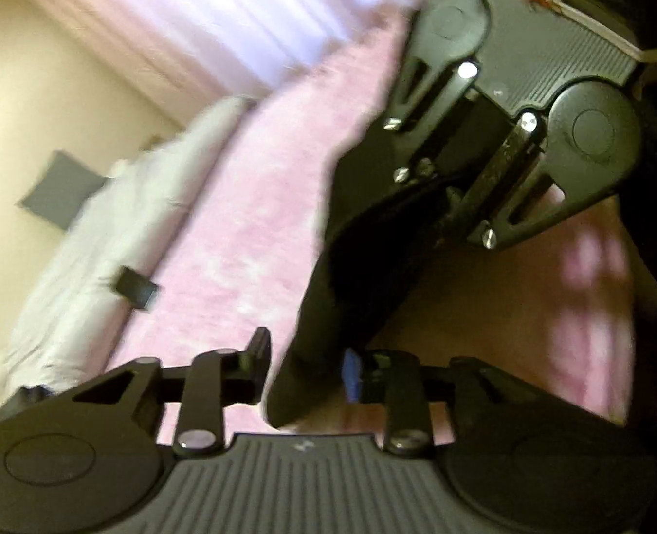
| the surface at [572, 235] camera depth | 23.5 centimetres. |
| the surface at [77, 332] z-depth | 78.6 centimetres. |
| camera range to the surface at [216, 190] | 94.9 centimetres. |
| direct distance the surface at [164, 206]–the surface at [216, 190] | 16.4 centimetres. |
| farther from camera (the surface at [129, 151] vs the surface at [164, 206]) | The surface at [129, 151]. |
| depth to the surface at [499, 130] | 13.2 centimetres. |
